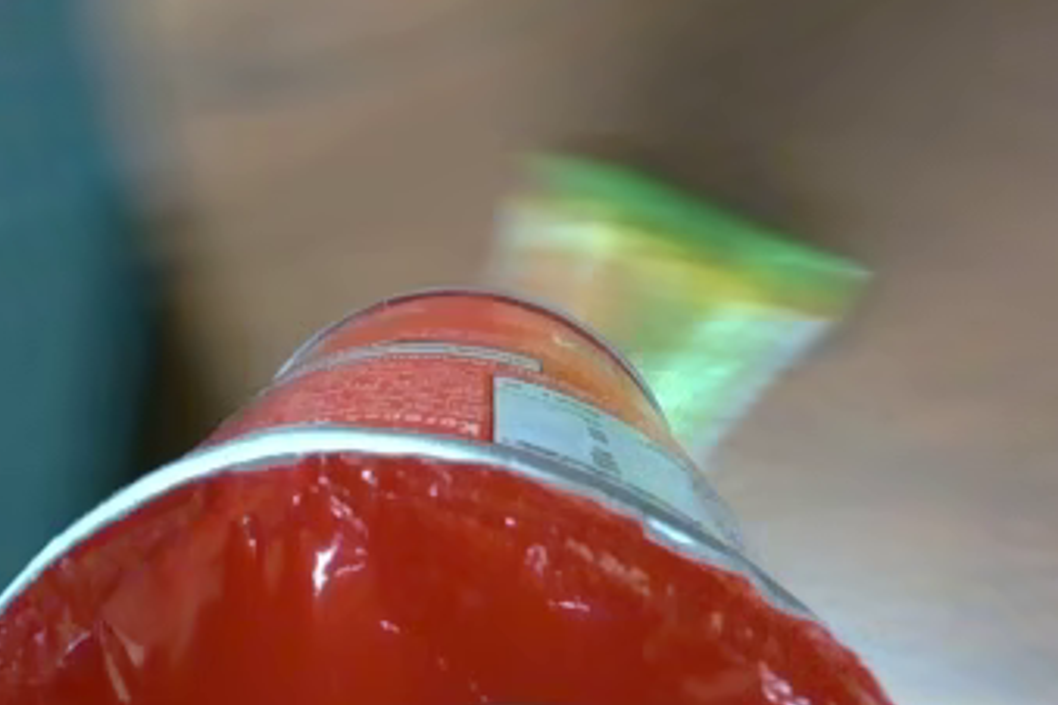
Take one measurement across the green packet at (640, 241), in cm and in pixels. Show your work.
Actual size ≈ 6.8 cm
Endpoints: (543, 156), (785, 368)
Size in the image = sqrt((785 - 543)^2 + (368 - 156)^2) = 322 px
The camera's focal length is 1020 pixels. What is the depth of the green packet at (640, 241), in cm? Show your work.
Depth = focal length * actual size / size in the image = 1020 * 6.8 / 322 = 21.5 cm
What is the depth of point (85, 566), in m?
0.062
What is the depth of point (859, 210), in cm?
18.7
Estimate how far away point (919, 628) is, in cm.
19.6
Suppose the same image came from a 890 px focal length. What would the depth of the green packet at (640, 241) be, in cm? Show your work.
Depth = focal length * actual size / size in the image = 890 * 6.8 / 322 = 18.8 cm
